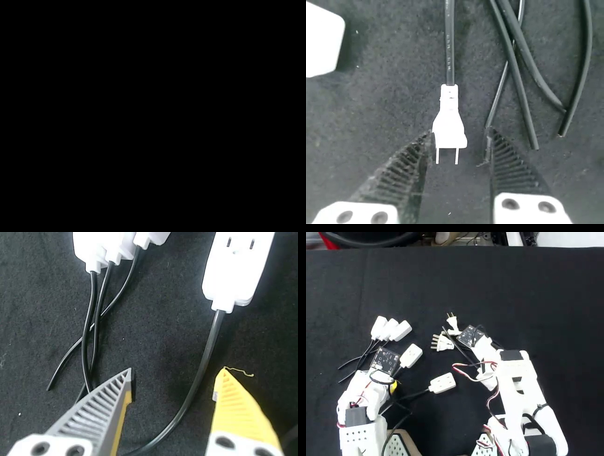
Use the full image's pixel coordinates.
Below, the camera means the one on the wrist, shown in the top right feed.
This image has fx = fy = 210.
What's the as-the-crow-flies distance from the point at [562, 50] to the table seen at [376, 117], in cm? Just the number. -> 11.8
What's nearer the camera in this picture, the point at [562, 50] or the point at [483, 192]? -> point at [562, 50]
What distance separates the table seen at [376, 117] from the camera, in cm? Just the number. -> 13.0
How far into the scene is the point at [517, 132], counting from the camera, in cm? Just the number. -> 14.2
what is distance between the point at [590, 171] and the point at [339, 136]
I need it in cm. Just the number. -> 17.9
What's the depth to the point at [407, 159], in cm? Just the number. -> 10.3
What's the distance from my viewpoint to the point at [339, 136], in cm? Just the number. -> 13.3
